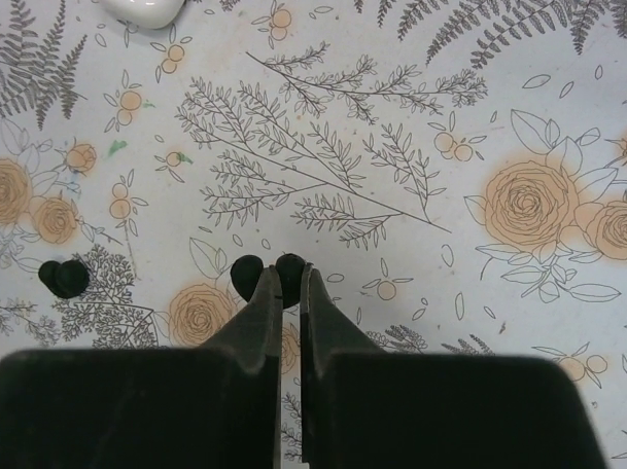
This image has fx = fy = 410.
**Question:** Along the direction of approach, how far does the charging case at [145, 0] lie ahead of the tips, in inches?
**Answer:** 5.4 inches

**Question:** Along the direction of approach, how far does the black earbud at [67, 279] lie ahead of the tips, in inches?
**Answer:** 1.4 inches

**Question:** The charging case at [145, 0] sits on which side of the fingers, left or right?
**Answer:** left

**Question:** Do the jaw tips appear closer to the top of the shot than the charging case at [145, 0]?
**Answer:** no

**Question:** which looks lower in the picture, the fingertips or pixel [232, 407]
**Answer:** pixel [232, 407]

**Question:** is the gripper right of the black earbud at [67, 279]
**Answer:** yes

